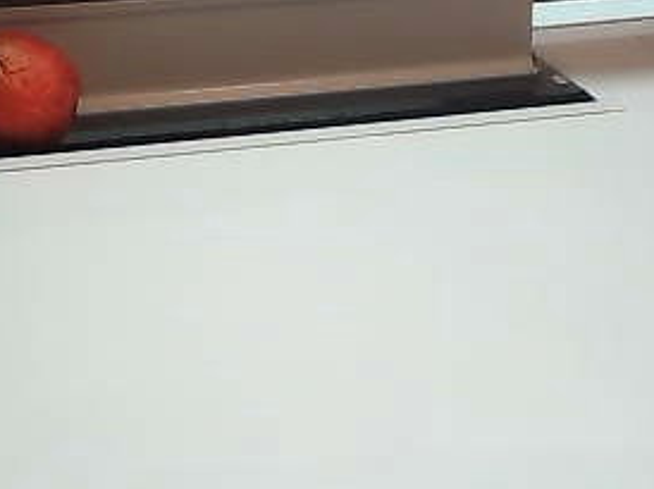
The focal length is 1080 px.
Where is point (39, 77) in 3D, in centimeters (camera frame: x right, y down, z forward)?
(-15.7, -9.1, 58.5)

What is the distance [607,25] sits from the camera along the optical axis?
0.783 meters

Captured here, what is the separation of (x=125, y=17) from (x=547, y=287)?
32.2 cm

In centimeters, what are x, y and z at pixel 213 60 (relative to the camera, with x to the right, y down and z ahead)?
(-7.0, -11.4, 67.1)

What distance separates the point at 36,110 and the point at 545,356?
31.5cm

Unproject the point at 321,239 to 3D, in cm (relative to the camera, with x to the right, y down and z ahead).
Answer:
(-0.3, -0.2, 50.1)

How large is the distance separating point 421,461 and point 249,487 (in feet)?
0.192

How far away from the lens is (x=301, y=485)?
13.81 inches

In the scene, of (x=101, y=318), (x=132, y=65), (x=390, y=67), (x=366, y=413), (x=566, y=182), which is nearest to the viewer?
(x=366, y=413)

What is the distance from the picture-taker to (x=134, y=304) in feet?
1.470

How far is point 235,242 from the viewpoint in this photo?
0.498 meters

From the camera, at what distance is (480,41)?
2.335 feet

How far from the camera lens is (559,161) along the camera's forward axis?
579mm

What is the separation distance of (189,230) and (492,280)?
0.469 feet

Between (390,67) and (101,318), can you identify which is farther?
(390,67)

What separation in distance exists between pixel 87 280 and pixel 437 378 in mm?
162

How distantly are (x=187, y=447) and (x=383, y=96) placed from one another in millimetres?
346

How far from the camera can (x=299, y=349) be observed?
16.55 inches

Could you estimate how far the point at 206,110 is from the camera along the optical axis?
644 mm

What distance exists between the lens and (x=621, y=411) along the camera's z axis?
389mm

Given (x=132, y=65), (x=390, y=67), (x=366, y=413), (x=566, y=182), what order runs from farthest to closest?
(x=390, y=67)
(x=132, y=65)
(x=566, y=182)
(x=366, y=413)

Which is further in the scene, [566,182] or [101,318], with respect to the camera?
[566,182]

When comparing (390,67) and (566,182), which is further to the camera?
(390,67)
